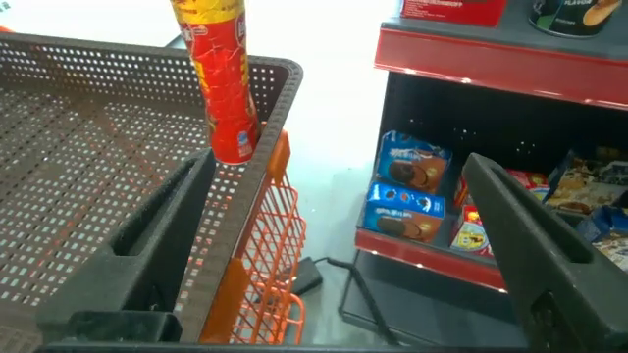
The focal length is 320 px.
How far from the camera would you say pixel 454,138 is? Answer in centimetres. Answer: 72.3
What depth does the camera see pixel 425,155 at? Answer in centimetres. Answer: 68.1
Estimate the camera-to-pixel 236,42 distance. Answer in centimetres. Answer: 28.2
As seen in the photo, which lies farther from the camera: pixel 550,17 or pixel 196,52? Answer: pixel 550,17
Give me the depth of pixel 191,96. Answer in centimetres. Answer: 44.7
